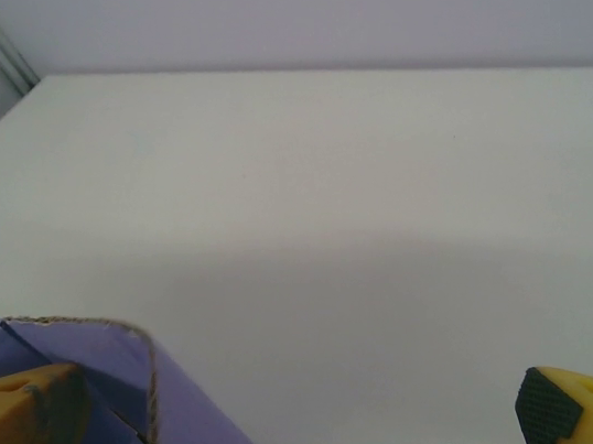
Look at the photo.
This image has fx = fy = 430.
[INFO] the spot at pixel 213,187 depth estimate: 16.4 in.
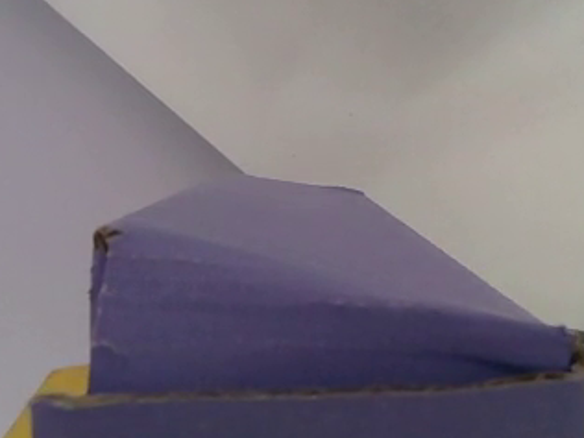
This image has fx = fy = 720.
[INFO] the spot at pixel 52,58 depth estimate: 30.2 in.
